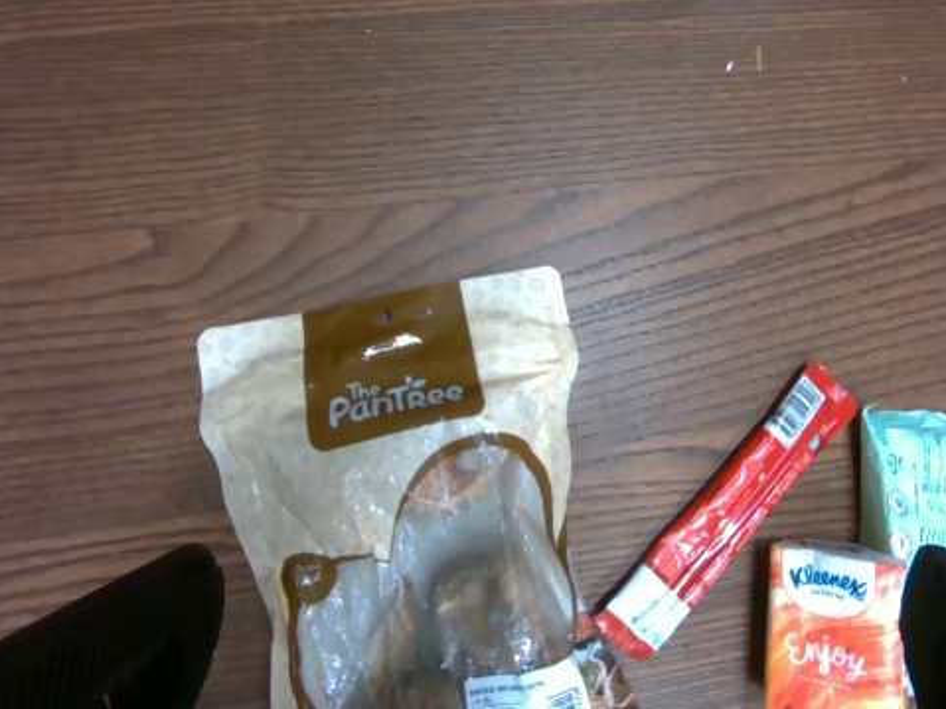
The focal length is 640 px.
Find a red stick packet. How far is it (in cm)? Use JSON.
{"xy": [739, 500], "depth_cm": 29.1}
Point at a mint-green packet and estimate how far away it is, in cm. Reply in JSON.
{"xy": [937, 472], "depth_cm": 29.5}
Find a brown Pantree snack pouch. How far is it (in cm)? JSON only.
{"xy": [413, 490], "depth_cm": 25.5}
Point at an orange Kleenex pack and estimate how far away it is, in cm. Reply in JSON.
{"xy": [838, 630], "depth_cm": 26.5}
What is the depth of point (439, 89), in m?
0.30
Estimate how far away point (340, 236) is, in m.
0.28
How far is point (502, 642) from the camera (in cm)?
25.6
